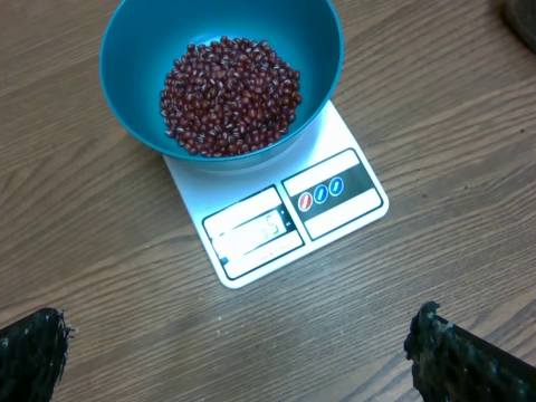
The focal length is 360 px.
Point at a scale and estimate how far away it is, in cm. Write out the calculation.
Pixel: (271, 210)
Edge pixels: (194, 226), (360, 150)
Size in pixels = √((360 - 194)² + (226 - 150)²) = 183 px
Physical size ≈ 15.1 cm
Distance = focal length × physical size / size in pixels = 360 × 15.1 / 183 = 29.7 cm
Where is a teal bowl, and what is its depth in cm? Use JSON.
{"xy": [155, 26], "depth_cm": 28.9}
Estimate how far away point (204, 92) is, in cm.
29.5
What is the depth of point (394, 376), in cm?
27.3
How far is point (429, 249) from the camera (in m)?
0.297
